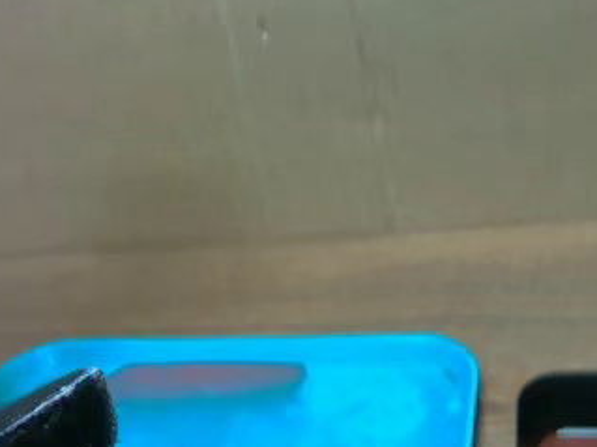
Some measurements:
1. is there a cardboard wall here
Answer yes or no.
yes
